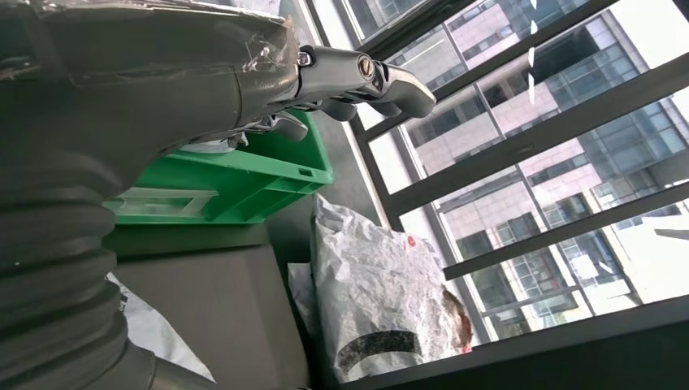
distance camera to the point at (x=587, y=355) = 0.206 m
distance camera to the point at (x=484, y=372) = 0.232 m
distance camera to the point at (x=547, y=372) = 0.214 m
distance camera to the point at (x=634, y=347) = 0.194 m
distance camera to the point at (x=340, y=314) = 0.383 m
